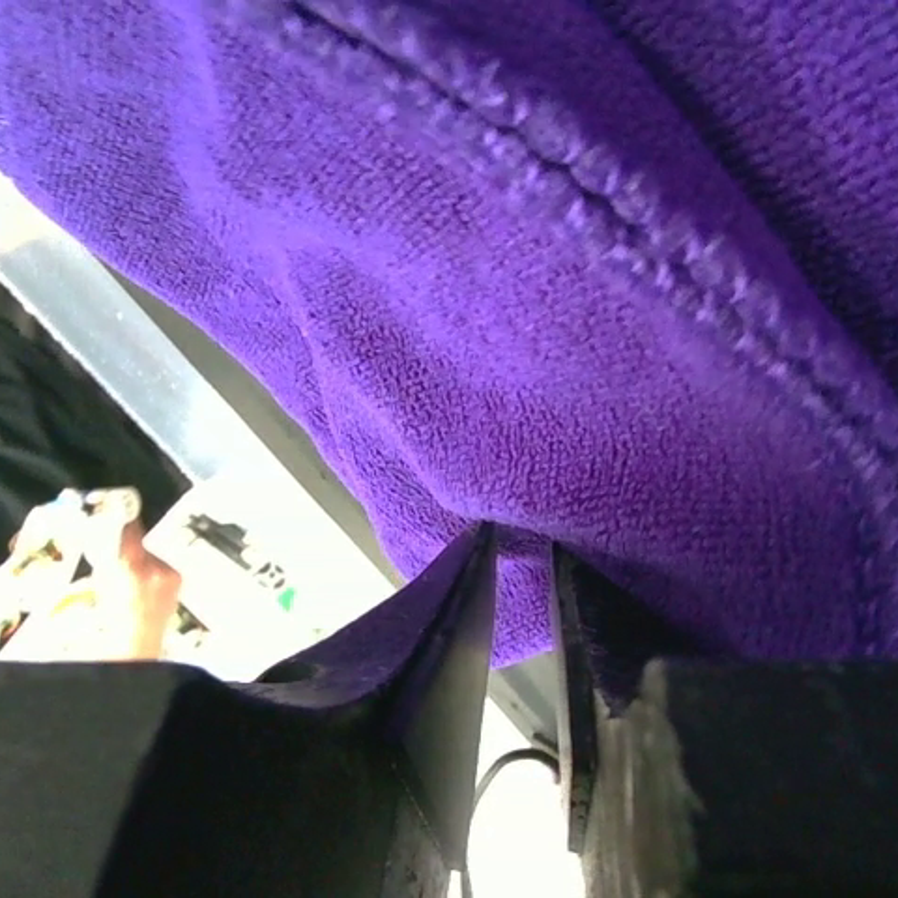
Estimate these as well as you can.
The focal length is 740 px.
the purple cloth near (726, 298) distance from fingertips: 0.086 meters
